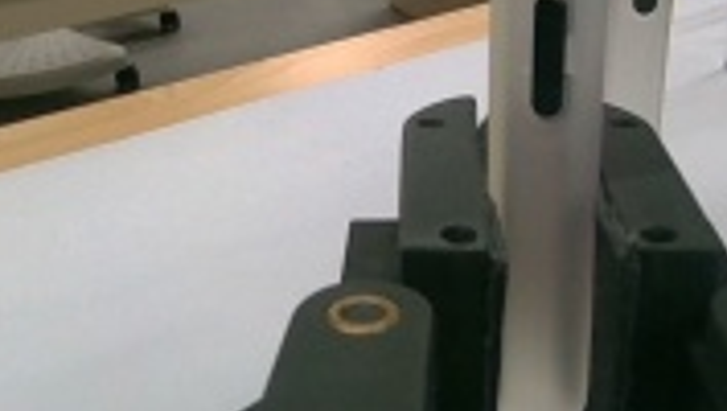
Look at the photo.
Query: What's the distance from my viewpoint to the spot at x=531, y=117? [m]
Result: It's about 0.071 meters away.
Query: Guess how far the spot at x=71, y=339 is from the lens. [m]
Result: 0.309 meters or so.
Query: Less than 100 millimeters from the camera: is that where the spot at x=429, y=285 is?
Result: yes
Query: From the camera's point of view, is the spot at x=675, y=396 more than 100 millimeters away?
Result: no
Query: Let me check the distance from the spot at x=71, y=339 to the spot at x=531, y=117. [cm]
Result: Best guess: 26.7 centimeters.
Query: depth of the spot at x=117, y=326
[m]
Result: 0.312 meters or so.
